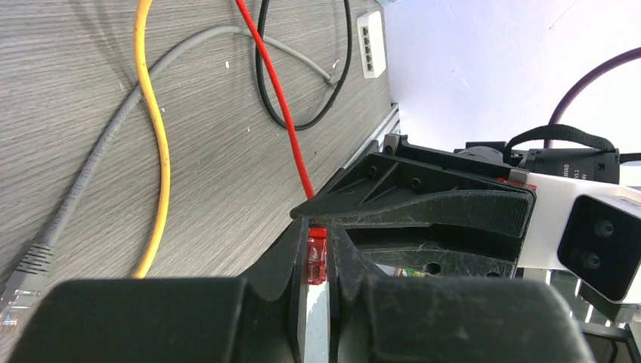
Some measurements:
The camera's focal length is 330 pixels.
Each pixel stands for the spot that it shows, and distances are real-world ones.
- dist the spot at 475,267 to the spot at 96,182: 23 cm.
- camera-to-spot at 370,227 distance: 17 cm.
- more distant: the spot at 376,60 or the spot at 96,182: The spot at 376,60.
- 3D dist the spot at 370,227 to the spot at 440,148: 72 cm.
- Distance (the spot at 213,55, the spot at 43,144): 15 cm.
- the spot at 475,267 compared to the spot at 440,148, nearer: The spot at 475,267.
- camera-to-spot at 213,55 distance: 27 cm.
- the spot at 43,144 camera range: 17 cm.
